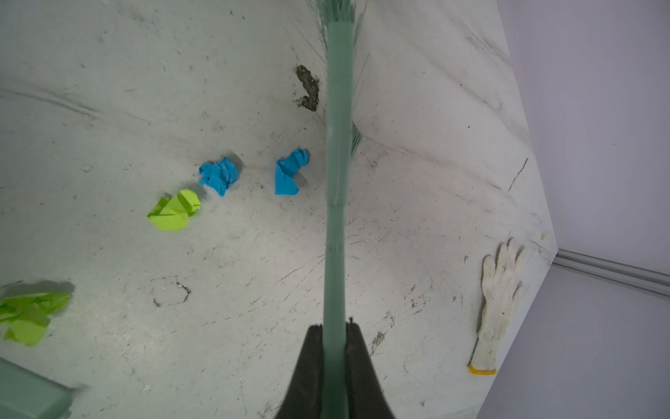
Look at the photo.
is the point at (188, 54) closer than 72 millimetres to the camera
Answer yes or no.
No

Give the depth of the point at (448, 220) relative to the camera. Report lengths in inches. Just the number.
11.9

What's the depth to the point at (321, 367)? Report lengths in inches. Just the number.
3.0

